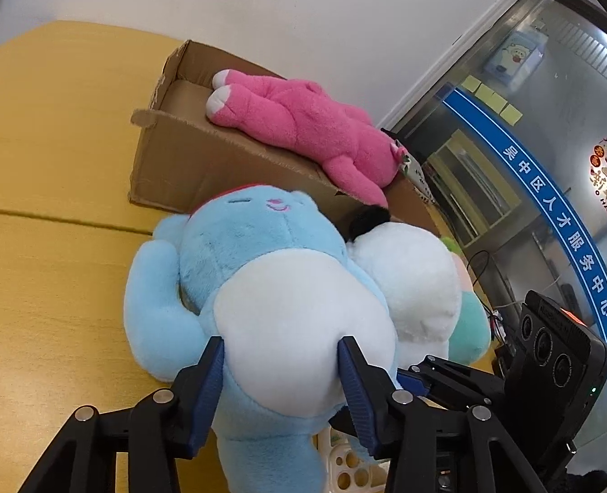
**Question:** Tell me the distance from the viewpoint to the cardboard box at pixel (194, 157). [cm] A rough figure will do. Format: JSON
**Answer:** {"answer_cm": 20}

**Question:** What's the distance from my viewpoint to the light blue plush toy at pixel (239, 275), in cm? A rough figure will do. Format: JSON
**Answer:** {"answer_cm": 14}

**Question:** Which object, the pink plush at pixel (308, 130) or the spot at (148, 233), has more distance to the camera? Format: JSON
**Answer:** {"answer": "pink plush at pixel (308, 130)"}

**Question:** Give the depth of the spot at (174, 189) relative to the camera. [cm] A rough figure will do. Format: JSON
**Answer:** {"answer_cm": 22}

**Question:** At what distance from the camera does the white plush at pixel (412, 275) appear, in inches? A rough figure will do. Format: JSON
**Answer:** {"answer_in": 9}

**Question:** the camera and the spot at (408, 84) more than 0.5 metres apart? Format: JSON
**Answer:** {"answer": true}

